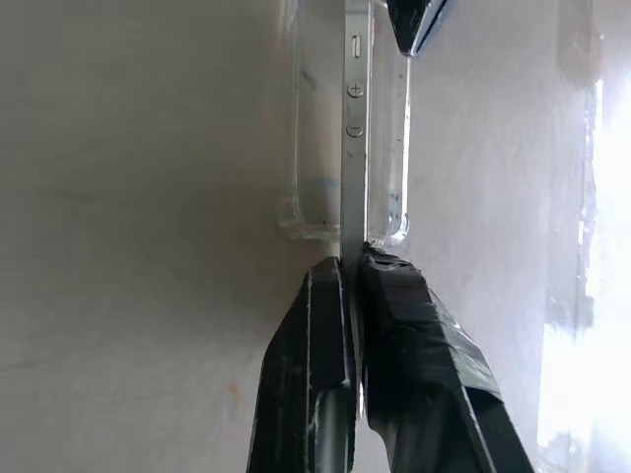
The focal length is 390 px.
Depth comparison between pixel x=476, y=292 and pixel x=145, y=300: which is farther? Pixel x=476, y=292.
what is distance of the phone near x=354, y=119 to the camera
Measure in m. About 0.086m.
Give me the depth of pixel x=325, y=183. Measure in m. About 0.125m.
